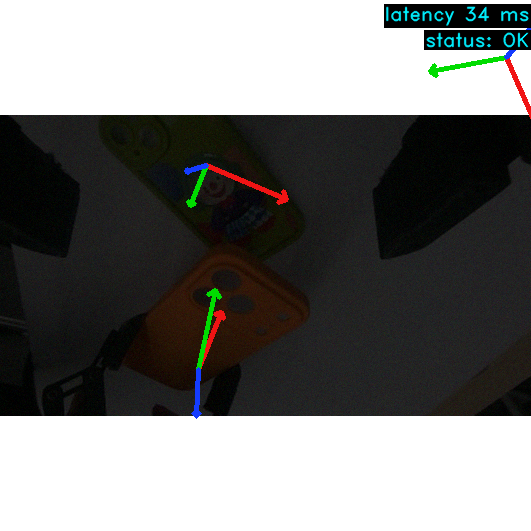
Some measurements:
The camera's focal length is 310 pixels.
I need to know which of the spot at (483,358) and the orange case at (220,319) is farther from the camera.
spot at (483,358)
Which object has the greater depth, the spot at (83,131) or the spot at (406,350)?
spot at (406,350)
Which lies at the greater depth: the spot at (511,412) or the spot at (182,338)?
spot at (511,412)
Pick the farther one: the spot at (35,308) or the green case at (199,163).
spot at (35,308)
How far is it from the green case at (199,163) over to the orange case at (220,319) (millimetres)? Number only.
107
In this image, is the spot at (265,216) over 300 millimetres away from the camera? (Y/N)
N
